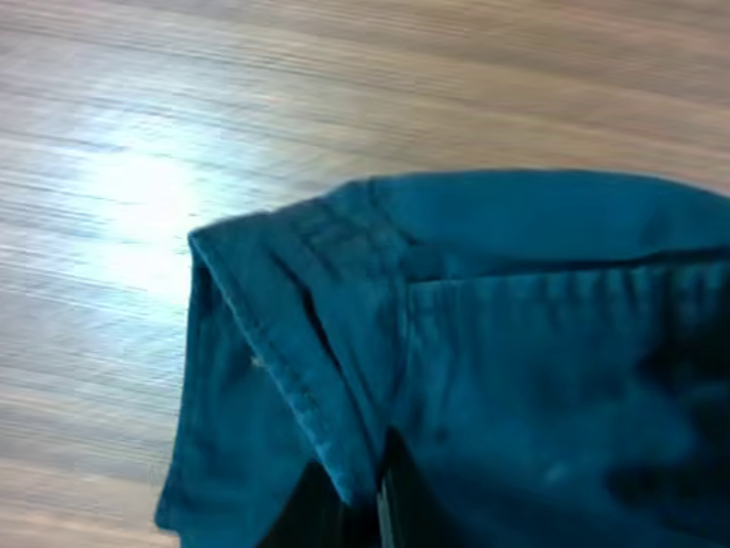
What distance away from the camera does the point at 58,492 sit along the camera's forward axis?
0.484ft

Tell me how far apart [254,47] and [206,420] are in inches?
4.46

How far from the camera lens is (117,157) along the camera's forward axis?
0.489 ft

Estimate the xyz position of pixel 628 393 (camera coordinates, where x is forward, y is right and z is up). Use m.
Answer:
(0.158, 0.085, -0.039)

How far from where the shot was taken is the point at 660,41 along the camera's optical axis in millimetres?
147

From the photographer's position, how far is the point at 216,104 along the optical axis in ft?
0.489

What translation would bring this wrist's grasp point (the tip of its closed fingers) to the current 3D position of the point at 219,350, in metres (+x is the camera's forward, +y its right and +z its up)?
(0.054, -0.043, 0.011)

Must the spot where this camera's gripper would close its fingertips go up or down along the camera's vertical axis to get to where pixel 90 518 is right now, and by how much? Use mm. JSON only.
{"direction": "down", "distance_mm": 39}

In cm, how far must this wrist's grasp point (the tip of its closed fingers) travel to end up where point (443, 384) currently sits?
6.6

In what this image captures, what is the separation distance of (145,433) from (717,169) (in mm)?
189

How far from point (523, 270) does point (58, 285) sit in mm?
145

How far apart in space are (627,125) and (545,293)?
0.056 m

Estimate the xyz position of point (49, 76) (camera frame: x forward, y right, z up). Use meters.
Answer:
(0.150, -0.096, 0.060)

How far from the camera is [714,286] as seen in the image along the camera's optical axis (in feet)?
0.515

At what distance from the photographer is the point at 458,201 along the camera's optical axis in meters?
0.156

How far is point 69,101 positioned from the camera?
150mm

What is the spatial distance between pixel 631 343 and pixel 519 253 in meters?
0.047

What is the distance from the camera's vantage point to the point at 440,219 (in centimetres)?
15.7

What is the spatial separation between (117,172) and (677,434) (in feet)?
0.639

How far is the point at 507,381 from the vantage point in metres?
0.157

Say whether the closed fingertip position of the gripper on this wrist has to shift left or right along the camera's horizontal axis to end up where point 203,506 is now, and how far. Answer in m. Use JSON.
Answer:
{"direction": "left", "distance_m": 0.048}

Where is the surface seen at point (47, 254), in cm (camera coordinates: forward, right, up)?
(14.9, -9.6, 0.6)
